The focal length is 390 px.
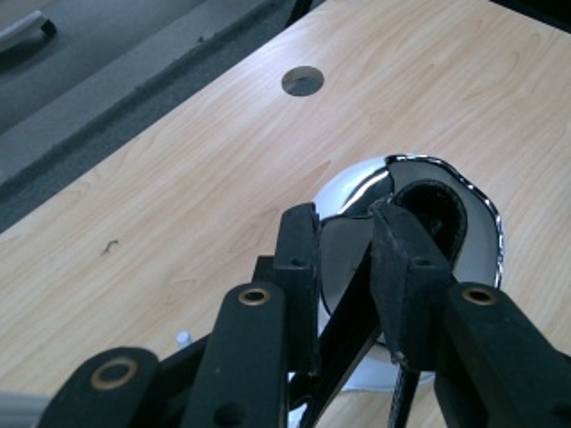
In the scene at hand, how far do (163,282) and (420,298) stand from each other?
30.8cm

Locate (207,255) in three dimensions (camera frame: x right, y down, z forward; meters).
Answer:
(-0.070, 0.038, 0.354)

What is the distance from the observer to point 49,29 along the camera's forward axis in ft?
5.011

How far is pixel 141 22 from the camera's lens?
1553 mm

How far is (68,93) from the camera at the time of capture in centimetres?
140.8

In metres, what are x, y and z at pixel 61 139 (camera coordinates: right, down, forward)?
(-0.734, -0.244, 1.304)

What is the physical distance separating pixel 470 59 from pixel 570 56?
0.346ft

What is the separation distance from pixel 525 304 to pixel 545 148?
15.9 cm

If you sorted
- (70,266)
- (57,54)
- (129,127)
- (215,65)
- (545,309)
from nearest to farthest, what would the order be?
1. (545,309)
2. (70,266)
3. (129,127)
4. (215,65)
5. (57,54)

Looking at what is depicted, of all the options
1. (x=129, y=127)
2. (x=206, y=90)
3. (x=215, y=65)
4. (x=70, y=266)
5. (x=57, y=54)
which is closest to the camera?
(x=70, y=266)

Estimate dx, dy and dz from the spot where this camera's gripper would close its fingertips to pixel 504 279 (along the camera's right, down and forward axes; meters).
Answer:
(0.162, 0.045, 0.191)

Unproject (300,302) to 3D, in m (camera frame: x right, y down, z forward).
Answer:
(0.003, 0.018, 0.077)

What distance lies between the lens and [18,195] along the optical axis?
125.2 cm

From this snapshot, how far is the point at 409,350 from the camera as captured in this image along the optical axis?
0.078 meters

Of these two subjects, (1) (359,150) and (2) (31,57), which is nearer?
(1) (359,150)

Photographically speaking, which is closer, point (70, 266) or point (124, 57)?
point (70, 266)

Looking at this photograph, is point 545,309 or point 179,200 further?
point 179,200

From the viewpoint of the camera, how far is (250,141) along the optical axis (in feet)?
1.348

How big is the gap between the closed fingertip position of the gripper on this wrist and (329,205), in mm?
118

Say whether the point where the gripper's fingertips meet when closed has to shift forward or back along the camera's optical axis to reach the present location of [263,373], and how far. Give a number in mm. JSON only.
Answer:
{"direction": "back", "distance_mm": 60}

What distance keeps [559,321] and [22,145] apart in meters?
1.530

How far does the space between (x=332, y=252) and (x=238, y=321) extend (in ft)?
0.568

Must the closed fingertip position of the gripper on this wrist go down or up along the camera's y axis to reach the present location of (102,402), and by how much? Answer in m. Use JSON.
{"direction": "down", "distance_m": 0.017}

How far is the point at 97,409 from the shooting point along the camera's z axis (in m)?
0.050

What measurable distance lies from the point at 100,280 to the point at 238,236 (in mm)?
130

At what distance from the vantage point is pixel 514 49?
421 millimetres

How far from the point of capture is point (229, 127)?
425 millimetres
